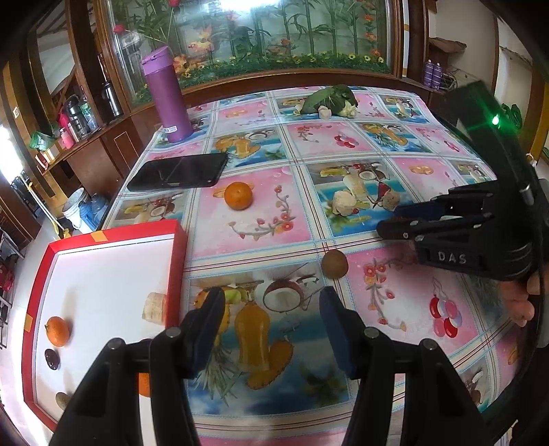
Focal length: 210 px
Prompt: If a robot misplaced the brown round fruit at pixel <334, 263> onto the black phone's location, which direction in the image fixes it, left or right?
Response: Right

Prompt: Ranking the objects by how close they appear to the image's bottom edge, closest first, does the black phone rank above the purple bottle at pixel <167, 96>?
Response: Yes

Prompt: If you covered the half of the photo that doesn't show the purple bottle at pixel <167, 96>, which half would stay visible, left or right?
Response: Left

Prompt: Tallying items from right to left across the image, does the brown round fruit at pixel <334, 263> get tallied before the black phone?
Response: Yes

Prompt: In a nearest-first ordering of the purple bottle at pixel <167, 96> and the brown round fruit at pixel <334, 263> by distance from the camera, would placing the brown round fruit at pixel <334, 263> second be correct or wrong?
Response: Wrong

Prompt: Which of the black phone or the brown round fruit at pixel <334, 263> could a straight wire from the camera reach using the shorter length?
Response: The brown round fruit

